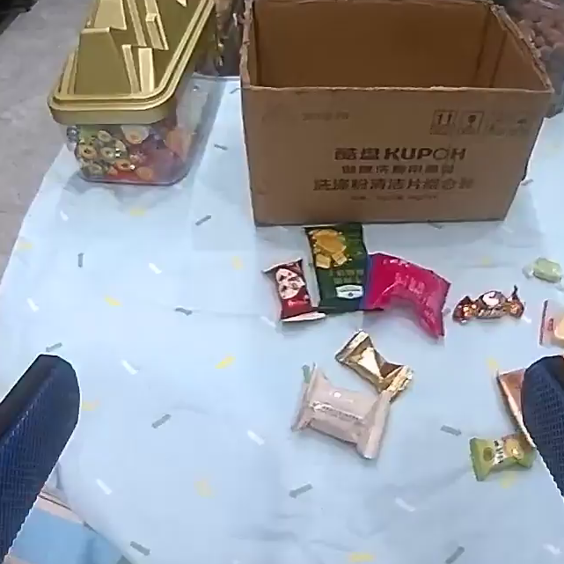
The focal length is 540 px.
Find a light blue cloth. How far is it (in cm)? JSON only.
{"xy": [148, 242], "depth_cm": 47.1}
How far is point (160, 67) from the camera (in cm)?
45.9
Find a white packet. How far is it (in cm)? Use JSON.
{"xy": [340, 411], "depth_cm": 34.6}
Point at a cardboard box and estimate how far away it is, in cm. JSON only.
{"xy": [386, 128], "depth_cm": 39.3}
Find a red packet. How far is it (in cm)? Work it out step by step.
Pixel: (290, 293)
Endpoints: (286, 263), (303, 321)
Size in the image = √((303 - 286)² + (321 - 263)²) = 60 px
Real size ≈ 4.9 cm
Depth = focal length · real size / size in the image = 540 · 4.9 / 60 = 44.1 cm
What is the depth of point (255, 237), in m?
0.475
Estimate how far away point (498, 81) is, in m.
0.481
